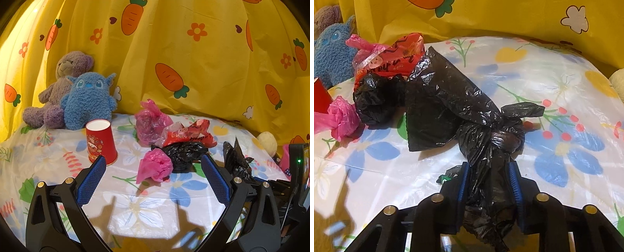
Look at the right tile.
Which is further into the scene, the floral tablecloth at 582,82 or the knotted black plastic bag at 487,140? floral tablecloth
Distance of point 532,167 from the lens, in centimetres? 14.1
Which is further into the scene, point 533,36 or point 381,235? point 533,36
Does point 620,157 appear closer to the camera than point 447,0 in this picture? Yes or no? Yes
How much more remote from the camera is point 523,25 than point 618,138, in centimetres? 14.1
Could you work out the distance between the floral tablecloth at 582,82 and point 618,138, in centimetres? 11.3
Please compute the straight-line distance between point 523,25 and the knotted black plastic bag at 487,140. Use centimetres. 28.8
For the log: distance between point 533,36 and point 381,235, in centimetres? 39.7
